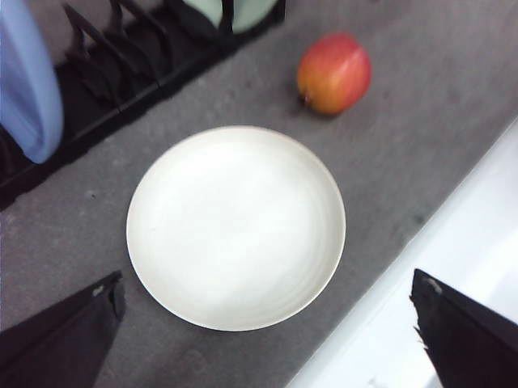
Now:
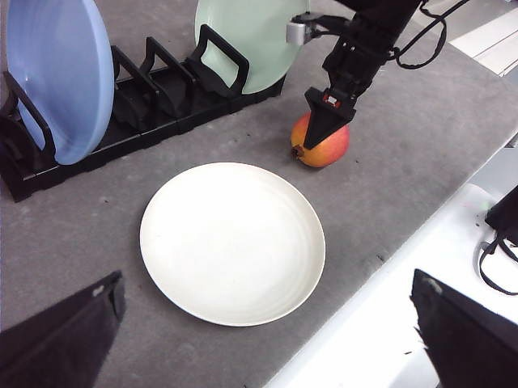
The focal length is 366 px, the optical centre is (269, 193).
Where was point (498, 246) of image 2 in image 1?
out of view
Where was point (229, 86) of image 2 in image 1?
[216, 26]
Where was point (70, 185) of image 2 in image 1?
[53, 182]
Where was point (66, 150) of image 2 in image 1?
[39, 145]
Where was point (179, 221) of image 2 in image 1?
[172, 208]
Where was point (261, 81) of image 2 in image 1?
[256, 10]
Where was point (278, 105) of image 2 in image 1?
[282, 36]
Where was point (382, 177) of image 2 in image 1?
[420, 111]
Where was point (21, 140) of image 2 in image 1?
out of view
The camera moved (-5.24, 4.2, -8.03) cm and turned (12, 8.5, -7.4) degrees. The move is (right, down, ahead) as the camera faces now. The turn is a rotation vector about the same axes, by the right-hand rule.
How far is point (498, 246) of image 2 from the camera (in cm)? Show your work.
In image 1: out of view, so can't triangulate
Depth ~ 51.4 cm
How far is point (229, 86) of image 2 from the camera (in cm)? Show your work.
In image 1: (216, 26)
Lens distortion: small
Without the rotation = (216, 26) rotated by (-12, -8.5, 7.4) degrees = (181, 100)
Parallax in x = 181 - 229 = -48 px
Pixels from centre = 181 - 269 = -88 px
Depth = (focal length * move right - pixels from centre * move ahead) / parallax = (366 * (-5.24) - (-88) * (-8.03)) / (-48) = (-1917.84 - 706.64) / (-48) = -2624.48 / (-48) = 54.7 cm
